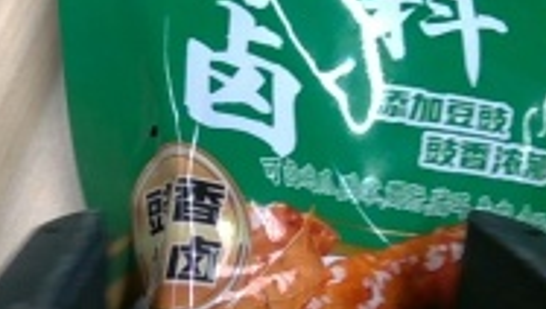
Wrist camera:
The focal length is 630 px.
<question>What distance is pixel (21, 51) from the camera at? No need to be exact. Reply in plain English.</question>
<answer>That's 13 centimetres.</answer>
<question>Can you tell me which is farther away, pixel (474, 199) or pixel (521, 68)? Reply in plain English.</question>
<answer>Pixel (521, 68) is further.</answer>
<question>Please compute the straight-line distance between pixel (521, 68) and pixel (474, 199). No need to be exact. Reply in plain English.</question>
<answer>approx 3 centimetres</answer>
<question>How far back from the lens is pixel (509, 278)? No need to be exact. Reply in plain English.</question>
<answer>About 8 centimetres from the camera.</answer>
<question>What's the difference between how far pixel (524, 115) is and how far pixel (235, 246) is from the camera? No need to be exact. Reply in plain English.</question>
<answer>Around 2 centimetres deeper.</answer>
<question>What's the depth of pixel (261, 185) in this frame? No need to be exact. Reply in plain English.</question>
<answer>The camera is 10 centimetres from pixel (261, 185).</answer>
